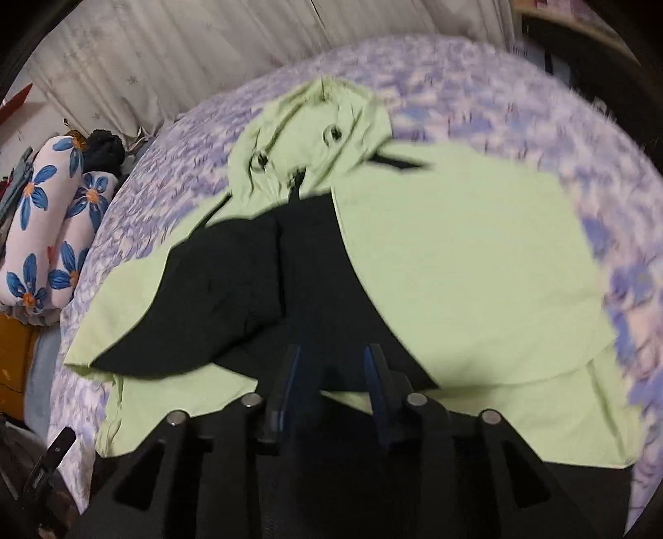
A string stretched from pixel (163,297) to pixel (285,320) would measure 0.18 meters.
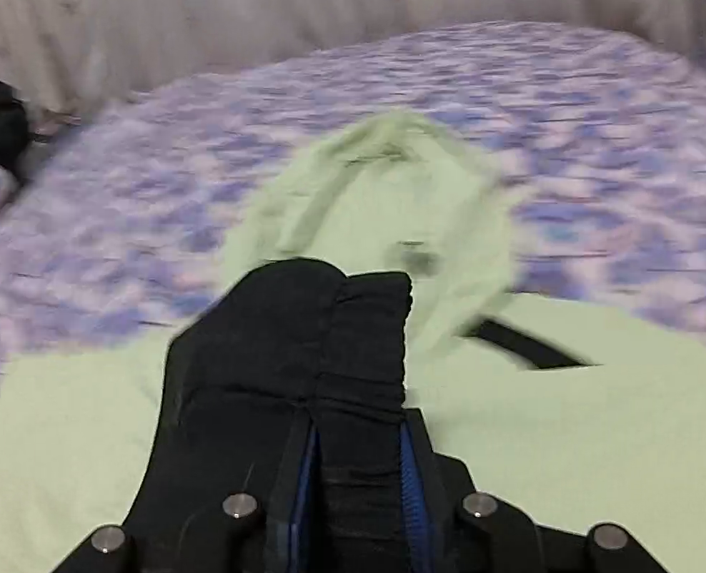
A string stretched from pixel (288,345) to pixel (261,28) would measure 1.22 meters.
